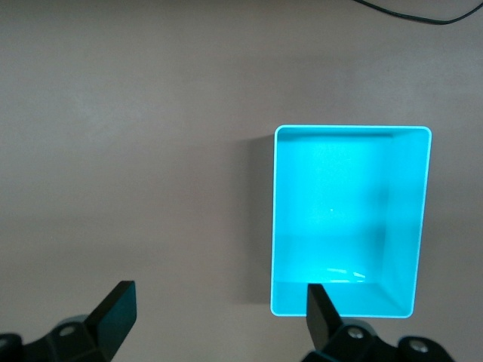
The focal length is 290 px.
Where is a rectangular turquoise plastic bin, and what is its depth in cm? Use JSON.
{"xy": [349, 182], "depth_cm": 55.4}
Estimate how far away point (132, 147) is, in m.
0.558
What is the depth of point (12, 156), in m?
0.567
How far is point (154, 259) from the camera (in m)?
0.591
